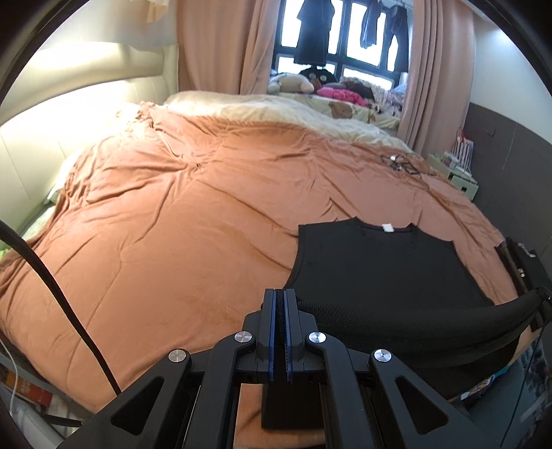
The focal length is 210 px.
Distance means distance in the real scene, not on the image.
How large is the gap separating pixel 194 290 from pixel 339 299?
0.733 feet

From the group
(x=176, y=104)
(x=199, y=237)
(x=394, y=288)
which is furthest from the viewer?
(x=176, y=104)

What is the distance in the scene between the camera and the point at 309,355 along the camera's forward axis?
0.067 metres

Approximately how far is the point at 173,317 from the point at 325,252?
279 millimetres

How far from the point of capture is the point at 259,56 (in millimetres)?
1088

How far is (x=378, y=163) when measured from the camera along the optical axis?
2.761 ft

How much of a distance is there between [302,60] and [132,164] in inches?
72.44

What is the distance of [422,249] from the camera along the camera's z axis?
407mm

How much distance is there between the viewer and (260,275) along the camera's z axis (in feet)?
1.110

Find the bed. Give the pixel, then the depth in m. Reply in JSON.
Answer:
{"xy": [173, 221], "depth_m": 0.424}

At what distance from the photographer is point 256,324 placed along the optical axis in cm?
8.5

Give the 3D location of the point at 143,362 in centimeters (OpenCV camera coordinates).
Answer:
(-17.0, 15.9, 19.3)

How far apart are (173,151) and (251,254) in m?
0.587

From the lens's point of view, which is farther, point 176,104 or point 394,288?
point 176,104

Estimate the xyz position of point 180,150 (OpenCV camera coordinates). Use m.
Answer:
(-0.377, -0.335, 0.714)

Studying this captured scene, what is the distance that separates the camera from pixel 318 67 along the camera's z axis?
5.247 feet

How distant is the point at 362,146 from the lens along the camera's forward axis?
94.6 cm

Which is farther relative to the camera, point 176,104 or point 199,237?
point 176,104
